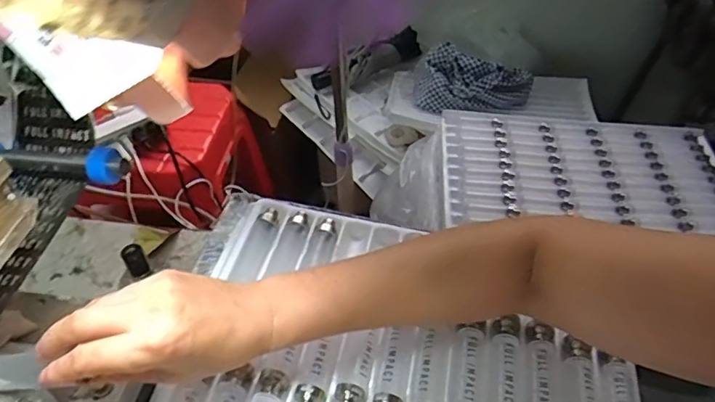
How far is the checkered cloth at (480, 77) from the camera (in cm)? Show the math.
Opposite edges: (417, 64), (524, 105)
True size ≈ 24.9 cm
Size in the image = sqrt((524 - 417)^2 + (105 - 64)^2) = 115 px
Focal length ≈ 530 px
Distance from the camera = focal length * true size / size in the image = 530 * 24.9 / 115 = 114.8 cm
